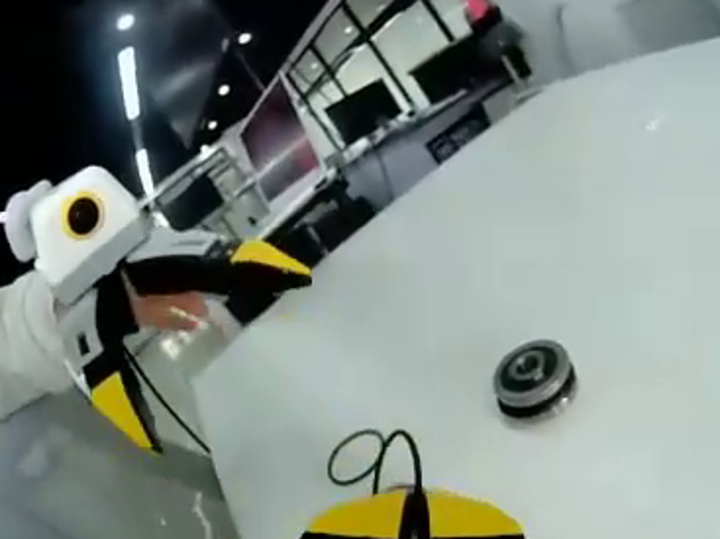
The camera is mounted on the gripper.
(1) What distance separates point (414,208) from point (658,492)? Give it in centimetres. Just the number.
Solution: 59.0
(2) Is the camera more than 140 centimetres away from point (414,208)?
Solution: no
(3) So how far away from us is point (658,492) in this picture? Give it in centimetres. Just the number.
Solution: 10.9
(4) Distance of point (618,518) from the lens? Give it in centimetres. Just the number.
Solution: 11.2
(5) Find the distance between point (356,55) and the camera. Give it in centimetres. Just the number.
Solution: 396.0
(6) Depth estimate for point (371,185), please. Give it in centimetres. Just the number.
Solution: 247.2
